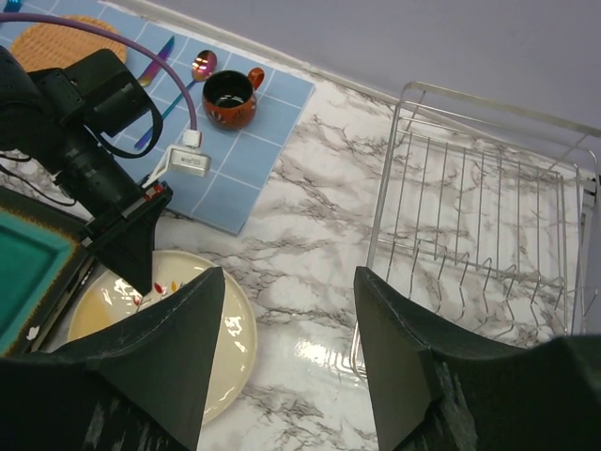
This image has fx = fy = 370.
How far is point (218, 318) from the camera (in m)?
0.139
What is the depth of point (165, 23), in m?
0.657
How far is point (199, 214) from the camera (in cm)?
52.0
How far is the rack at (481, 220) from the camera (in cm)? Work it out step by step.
Actual size ≈ 32.6 cm
Opposite edges: (380, 191), (582, 242)
Apparent size = sqrt((582 - 380)^2 + (242 - 191)^2) = 208 px
Depth = focal length * actual size / apparent size = 370 * 32.6 / 208 = 58.0 cm
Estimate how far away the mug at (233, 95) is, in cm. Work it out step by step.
Actual size ≈ 8.7 cm
Opposite edges: (233, 70), (233, 129)
Apparent size = 129 - 70 = 59 px
Depth = focal length * actual size / apparent size = 370 * 8.7 / 59 = 54.6 cm
